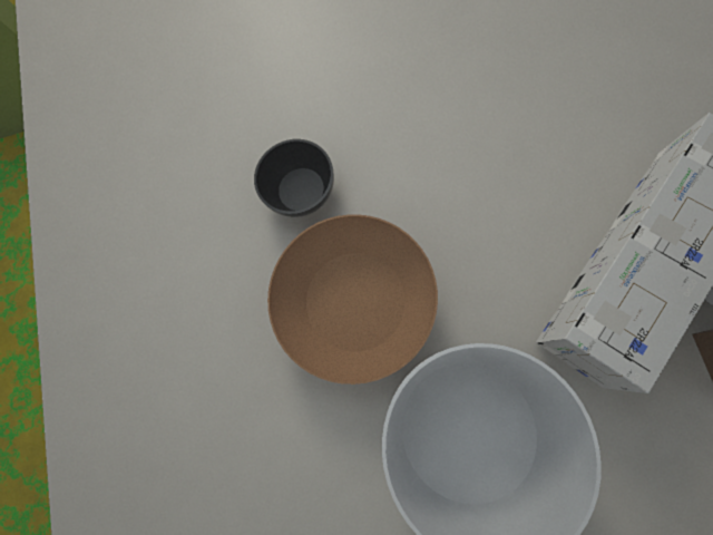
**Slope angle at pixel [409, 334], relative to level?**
48 deg.

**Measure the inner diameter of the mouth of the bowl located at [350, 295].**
15.0 centimeters.

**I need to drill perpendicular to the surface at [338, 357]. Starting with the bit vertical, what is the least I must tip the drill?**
44 deg.

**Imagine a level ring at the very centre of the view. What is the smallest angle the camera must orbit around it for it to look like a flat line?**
76 deg.

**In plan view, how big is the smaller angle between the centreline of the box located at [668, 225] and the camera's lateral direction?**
54 deg.

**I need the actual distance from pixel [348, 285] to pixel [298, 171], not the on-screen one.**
14.0 centimeters.

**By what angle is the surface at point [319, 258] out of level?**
44 deg.

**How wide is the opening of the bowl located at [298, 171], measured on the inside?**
7.5 centimeters.

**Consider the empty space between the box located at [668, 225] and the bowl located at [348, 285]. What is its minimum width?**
9.6 centimeters.

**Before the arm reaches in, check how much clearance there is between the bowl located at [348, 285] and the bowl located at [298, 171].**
1.9 centimeters.

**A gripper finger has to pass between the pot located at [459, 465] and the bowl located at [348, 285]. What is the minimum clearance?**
0.8 centimeters.

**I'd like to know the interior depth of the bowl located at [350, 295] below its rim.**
3.5 centimeters.

